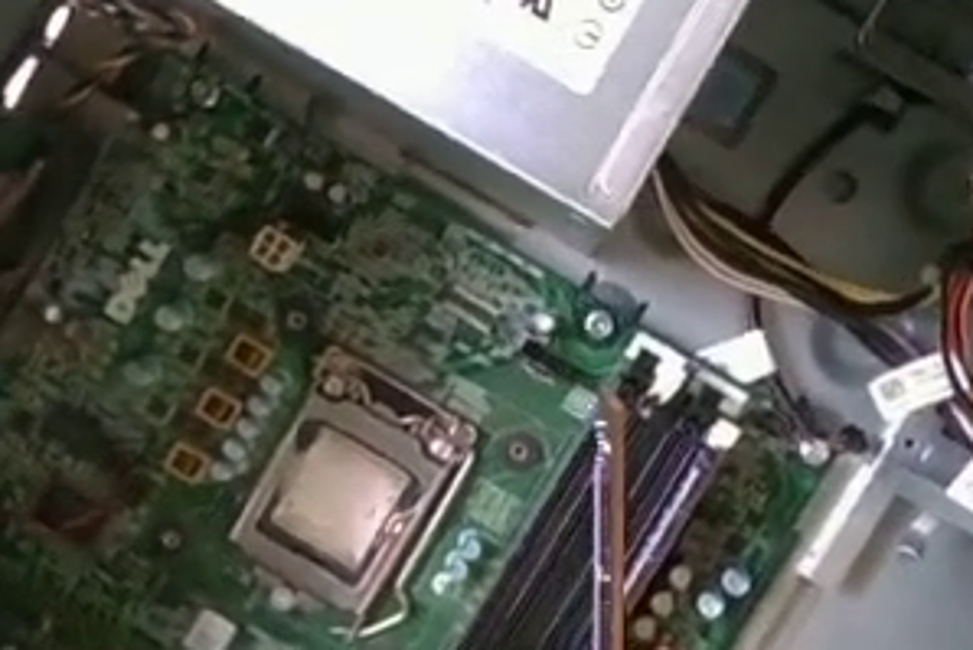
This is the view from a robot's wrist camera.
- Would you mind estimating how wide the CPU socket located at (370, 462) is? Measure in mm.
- 49 millimeters
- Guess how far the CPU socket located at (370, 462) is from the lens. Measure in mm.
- 375 millimeters
